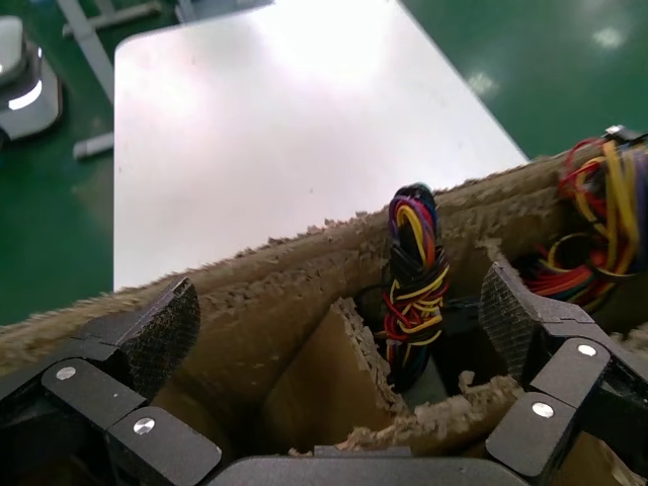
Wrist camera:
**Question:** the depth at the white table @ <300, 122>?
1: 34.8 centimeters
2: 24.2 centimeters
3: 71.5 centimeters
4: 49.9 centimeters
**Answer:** 3

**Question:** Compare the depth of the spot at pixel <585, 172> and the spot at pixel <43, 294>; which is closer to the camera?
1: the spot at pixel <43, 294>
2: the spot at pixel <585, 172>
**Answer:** 2

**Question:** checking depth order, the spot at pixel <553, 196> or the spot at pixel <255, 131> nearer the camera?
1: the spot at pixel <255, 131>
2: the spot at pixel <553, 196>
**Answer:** 2

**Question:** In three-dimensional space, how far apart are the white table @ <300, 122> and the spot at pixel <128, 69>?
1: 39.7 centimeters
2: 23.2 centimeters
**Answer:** 1

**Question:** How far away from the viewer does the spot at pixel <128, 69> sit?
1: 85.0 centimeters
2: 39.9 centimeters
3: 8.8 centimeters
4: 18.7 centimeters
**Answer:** 1

